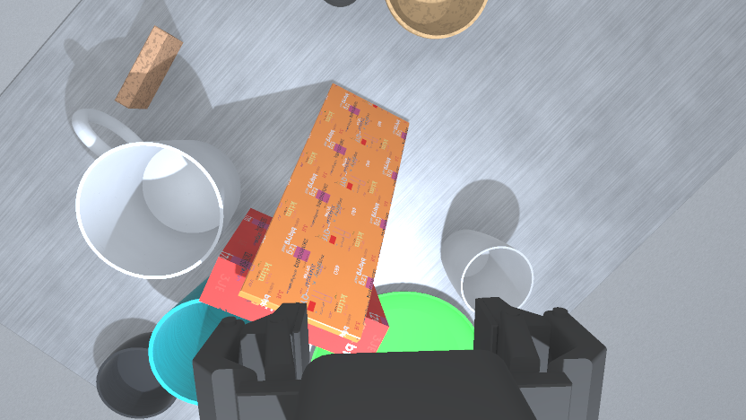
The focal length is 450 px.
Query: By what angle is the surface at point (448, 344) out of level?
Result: 0 deg
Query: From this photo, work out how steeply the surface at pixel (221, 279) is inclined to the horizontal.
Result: 0 deg
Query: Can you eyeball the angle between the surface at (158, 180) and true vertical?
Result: 90 deg
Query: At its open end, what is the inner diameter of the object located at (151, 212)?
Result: 9.0 cm
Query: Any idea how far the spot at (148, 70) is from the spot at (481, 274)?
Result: 34.5 cm
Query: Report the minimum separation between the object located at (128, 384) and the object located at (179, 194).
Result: 9.8 cm
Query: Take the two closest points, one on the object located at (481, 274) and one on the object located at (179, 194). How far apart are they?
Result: 19.0 cm
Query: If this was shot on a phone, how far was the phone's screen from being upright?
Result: 76 deg
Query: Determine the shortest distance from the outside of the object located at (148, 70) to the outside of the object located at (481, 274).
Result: 29.0 cm
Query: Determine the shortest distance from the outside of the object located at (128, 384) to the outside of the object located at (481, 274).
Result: 25.9 cm
